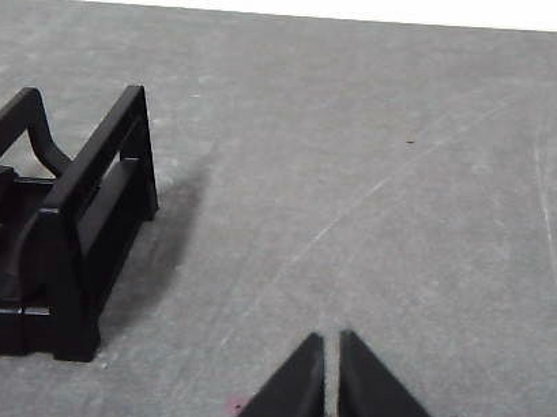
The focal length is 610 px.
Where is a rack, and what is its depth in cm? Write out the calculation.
Location: (12, 228)
Endpoints: (16, 353), (21, 89)
Apparent size = sqrt((21 - 16)^2 + (353 - 89)^2) = 264 px
Real size: about 12.9 cm
Distance = focal length * real size / apparent size = 610 * 12.9 / 264 = 29.8 cm
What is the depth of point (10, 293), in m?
0.260
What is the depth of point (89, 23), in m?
0.620
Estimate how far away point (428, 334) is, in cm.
29.2
